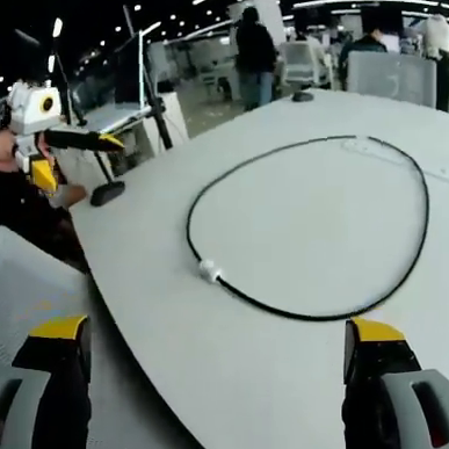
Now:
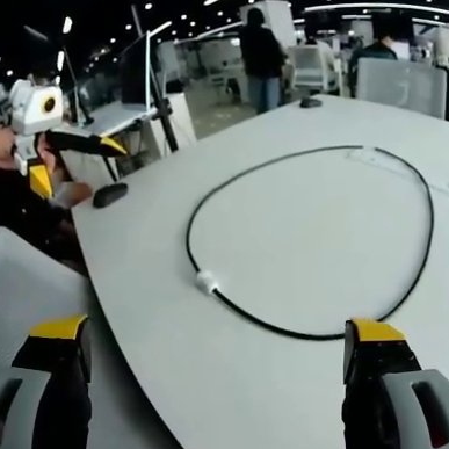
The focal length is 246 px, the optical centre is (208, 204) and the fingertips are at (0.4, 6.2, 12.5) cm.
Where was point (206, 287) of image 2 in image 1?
[209, 275]
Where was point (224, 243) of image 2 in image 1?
[223, 233]
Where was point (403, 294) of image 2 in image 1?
[399, 278]
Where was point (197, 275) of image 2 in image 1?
[199, 264]
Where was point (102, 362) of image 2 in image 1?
[107, 355]
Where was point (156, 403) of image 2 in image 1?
[163, 395]
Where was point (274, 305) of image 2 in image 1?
[275, 291]
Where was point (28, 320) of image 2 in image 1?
[29, 320]
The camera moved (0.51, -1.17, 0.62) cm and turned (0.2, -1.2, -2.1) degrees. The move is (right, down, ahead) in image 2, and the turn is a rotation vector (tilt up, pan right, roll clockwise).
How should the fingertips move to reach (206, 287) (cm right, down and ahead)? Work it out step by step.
Match in image 1: (209, 275)
Lens distortion: too large to triangulate
Depth by eye ≈ 29.6 cm
Right of the camera ≈ -0.3 cm
Down from the camera ≈ 10.4 cm
From the fingertips = (right, down, depth) - fingertips = (-0.3, 10.4, 29.6) - (0.4, 6.2, 12.5) = (-0.7, 4.2, 17.1) cm
Would closing now pinch that exact spot? no
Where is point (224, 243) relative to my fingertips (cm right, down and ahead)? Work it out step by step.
Match in image 1: (223, 233)
Lens distortion: small
Corrected for the turn = (223, 233) rotated by (-0.2, 1.2, 2.1) degrees = (227, 235)
Disparity in y = 235 - 243 = -8 px, too small to triangulate
Depth by eye ≈ 37.2 cm
Right of the camera = (x - centre x) * depth / focal length = (224 - 208) * 37.2 / 246 = 2.4 cm
Down from the camera = (y - centre y) * depth / focal length = (243 - 204) * 37.2 / 246 = 5.9 cm
From the fingertips = (right, down, depth) - fingertips = (2.4, 5.9, 37.2) - (0.4, 6.2, 12.5) = (2.0, -0.3, 24.7) cm
Would closing now pinch that exact spot? no
